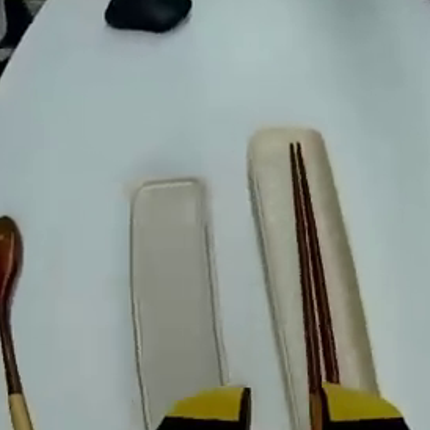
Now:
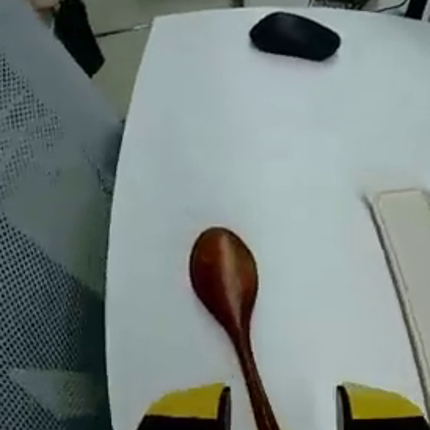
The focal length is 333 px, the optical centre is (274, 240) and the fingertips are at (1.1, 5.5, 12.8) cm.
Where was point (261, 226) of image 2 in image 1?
[37, 217]
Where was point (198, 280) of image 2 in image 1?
out of view
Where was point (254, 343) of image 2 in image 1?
[11, 318]
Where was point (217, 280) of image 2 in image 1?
out of view
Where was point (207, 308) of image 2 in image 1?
out of view
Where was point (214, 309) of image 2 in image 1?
out of view
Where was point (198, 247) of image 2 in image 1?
out of view
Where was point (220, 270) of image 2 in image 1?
out of view
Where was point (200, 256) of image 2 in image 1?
out of view
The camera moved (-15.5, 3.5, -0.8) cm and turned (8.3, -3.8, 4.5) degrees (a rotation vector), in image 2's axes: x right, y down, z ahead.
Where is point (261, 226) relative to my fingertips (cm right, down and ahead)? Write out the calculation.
Match in image 1: (37, 217)
Lens distortion: too large to triangulate
Depth by eye ≈ 22.0 cm
Right of the camera = (x − centre x) × depth ÷ focal length = (261 − 274) × 22.0 ÷ 333 = -0.9 cm
Down from the camera = (y − centre y) × depth ÷ focal length = (226 − 240) × 22.0 ÷ 333 = -0.9 cm
From the fingertips = (right, down, depth) − fingertips = (-0.9, -0.9, 22.0) − (1.1, 5.5, 12.8) = (-2.0, -6.4, 9.2) cm
Would the fingertips close on that exact spot? no
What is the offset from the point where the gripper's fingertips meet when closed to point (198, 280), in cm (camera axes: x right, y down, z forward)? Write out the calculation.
Match in image 1: out of view, so can't triangulate
Depth by eye ≈ 19.0 cm
Right of the camera = (x − centre x) × depth ÷ focal length = (198 − 274) × 19.0 ÷ 333 = -4.3 cm
Down from the camera = (y − centre y) × depth ÷ focal length = (280 − 240) × 19.0 ÷ 333 = 2.3 cm
From the fingertips = (right, down, depth) − fingertips = (-4.3, 2.3, 19.0) − (1.1, 5.5, 12.8) = (-5.4, -3.2, 6.2) cm
Would the fingertips close on that exact spot? no
